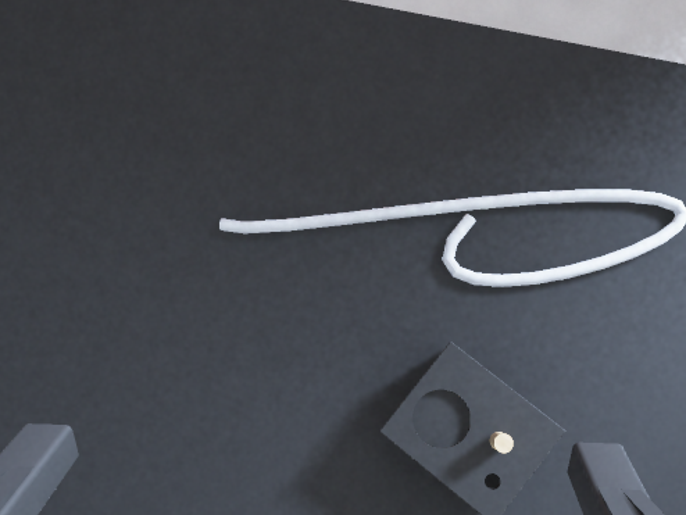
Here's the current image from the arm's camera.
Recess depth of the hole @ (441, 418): 0.4 centimetres
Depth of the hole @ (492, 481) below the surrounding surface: 0.6 centimetres
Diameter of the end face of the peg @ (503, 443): 0.8 centimetres
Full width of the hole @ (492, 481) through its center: 0.7 centimetres
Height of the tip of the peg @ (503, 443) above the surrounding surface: 1.5 centimetres
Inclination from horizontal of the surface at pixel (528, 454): 0 deg
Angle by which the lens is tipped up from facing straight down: 15 deg
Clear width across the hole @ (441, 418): 2.6 centimetres
